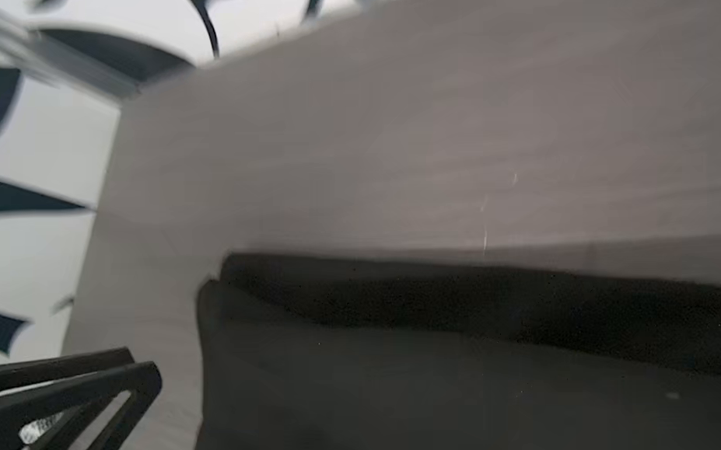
Estimate the camera's range to the spot at pixel x=299, y=238.
[A] 131 cm [B] 41 cm [C] 23 cm [D] 73 cm
[B] 41 cm
Estimate the camera's range to the spot at pixel x=104, y=377.
[A] 28 cm [B] 14 cm [C] 19 cm [D] 9 cm
[A] 28 cm
Estimate the camera's range to the spot at pixel x=652, y=115.
[A] 13 cm [B] 44 cm [C] 24 cm [D] 82 cm
[C] 24 cm
Estimate the camera's range to the spot at pixel x=304, y=127.
[A] 28 cm [B] 69 cm [C] 44 cm [D] 108 cm
[C] 44 cm
Estimate the camera's range to the spot at pixel x=677, y=5.
[A] 25 cm [B] 101 cm [C] 50 cm
[A] 25 cm
